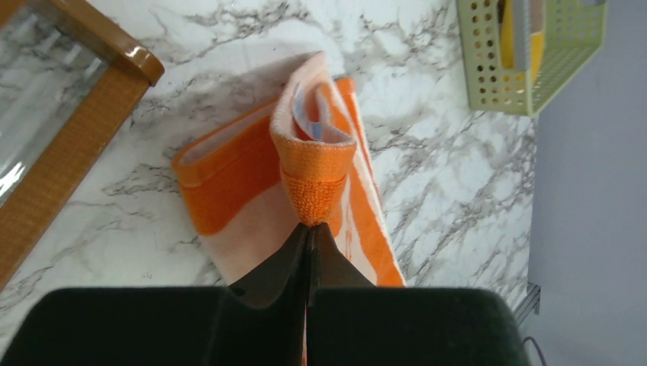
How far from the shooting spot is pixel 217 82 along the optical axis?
0.769 ft

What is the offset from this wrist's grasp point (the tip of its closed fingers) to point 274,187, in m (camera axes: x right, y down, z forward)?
(-0.032, -0.018, 0.097)

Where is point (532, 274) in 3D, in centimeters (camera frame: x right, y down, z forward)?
(50.4, 21.2, 80.1)

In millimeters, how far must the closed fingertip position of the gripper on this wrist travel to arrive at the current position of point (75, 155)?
130

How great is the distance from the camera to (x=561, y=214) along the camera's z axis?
711 mm

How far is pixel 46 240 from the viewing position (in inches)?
7.38

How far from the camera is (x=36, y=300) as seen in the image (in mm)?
190

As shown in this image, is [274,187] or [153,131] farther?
[274,187]

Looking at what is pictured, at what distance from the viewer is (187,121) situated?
0.226 m

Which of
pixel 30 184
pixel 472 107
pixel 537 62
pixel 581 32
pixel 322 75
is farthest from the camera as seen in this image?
pixel 581 32

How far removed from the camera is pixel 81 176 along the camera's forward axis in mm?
172

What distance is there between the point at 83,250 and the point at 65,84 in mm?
97

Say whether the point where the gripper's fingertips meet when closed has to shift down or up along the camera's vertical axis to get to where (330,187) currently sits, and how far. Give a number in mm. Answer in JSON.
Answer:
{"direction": "up", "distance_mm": 18}

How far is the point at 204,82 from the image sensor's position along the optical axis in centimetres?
22.9

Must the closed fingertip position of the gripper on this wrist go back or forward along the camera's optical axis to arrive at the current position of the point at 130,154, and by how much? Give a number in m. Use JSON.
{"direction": "forward", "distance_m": 0.058}

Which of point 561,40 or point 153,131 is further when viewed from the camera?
point 561,40

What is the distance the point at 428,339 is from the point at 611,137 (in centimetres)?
77.2

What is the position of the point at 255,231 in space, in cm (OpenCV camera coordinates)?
(-5.3, 3.3, 24.5)

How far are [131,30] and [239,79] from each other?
72 millimetres

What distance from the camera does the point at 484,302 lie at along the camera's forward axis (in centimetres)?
3.3

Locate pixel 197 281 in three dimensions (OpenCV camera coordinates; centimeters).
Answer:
(-9.8, 7.2, 25.1)

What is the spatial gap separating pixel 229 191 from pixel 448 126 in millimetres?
318

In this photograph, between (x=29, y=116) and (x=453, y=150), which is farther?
(x=453, y=150)

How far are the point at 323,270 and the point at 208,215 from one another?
16.0 cm

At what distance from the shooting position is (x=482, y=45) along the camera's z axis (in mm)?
397

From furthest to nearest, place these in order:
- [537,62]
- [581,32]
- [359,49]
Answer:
[581,32], [537,62], [359,49]

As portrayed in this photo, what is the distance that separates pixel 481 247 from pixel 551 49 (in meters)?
0.354
